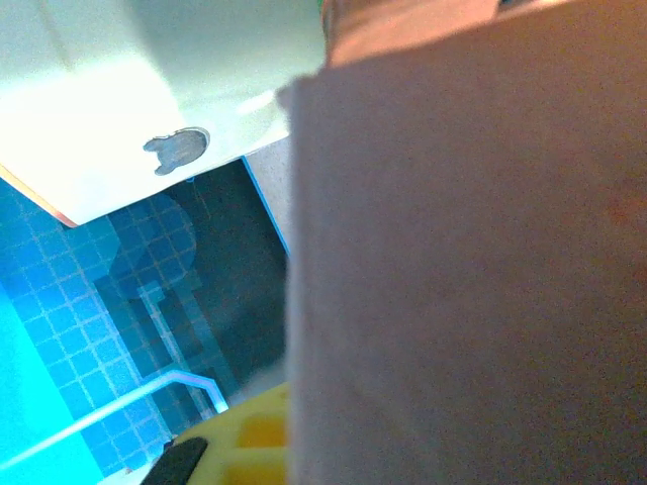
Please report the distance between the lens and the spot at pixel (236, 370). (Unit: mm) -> 673mm
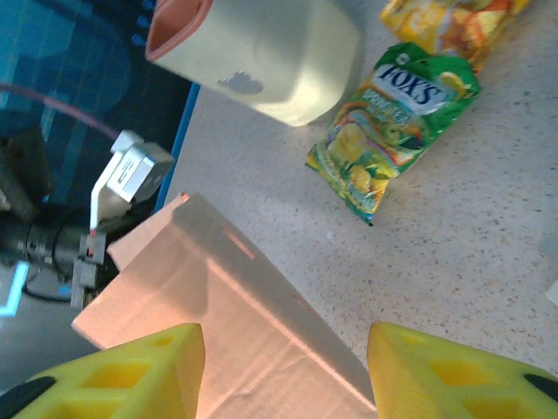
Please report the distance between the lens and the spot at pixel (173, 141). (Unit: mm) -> 782mm
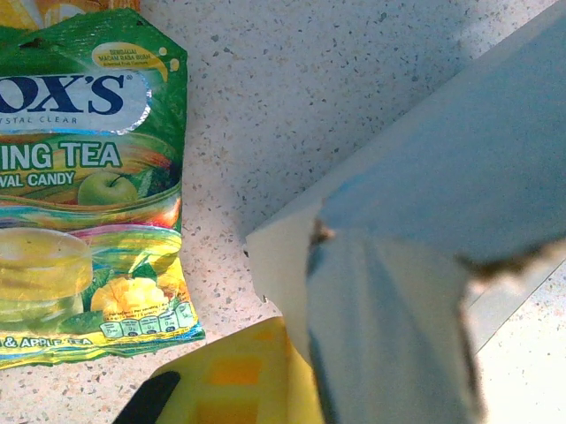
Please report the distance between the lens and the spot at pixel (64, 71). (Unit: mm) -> 154mm
